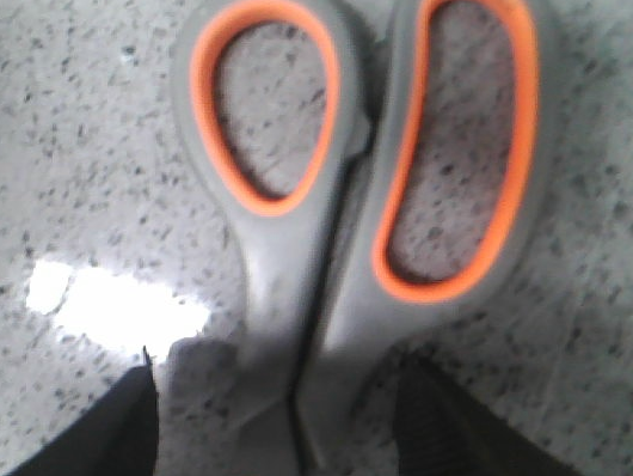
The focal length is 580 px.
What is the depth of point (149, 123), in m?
0.133
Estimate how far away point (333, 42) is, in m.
0.118
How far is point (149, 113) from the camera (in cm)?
13.3
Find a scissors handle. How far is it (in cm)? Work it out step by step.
Location: (376, 309)
Edge pixels: (364, 204), (522, 245)
Apparent span = sqrt((522 - 364)^2 + (245 - 204)^2) = 163 px
True span: about 3.2 cm
Distance from the camera = focal length * true span / apparent span = 580 * 3.2 / 163 = 11.4 cm
